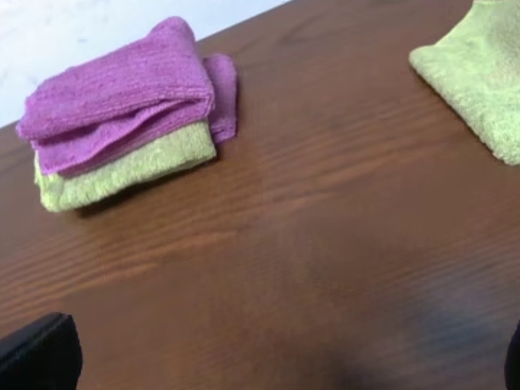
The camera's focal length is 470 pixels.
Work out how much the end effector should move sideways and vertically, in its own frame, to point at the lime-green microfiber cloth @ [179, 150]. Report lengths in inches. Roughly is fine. 3 to the left, 3 down
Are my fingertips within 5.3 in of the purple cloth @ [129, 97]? No
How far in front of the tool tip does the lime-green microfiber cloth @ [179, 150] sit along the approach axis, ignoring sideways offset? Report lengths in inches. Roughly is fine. 11
